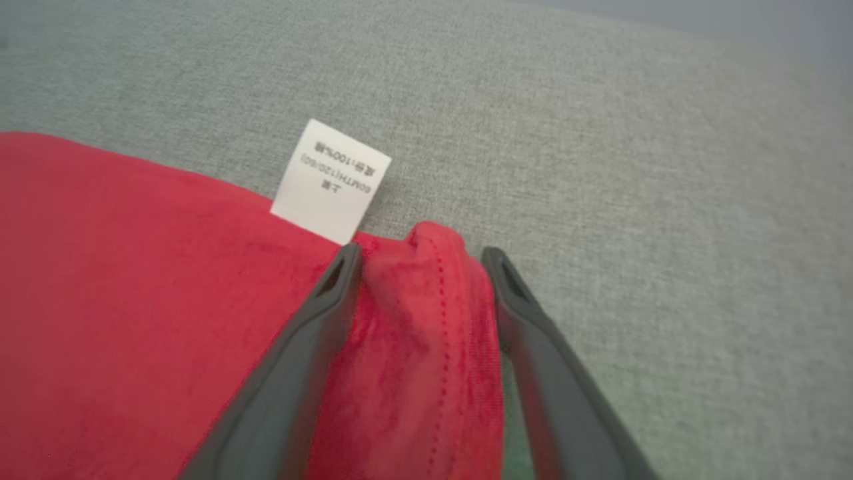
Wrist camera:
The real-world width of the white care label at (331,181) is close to 2.7 cm.
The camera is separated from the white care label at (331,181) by 9.5 cm.
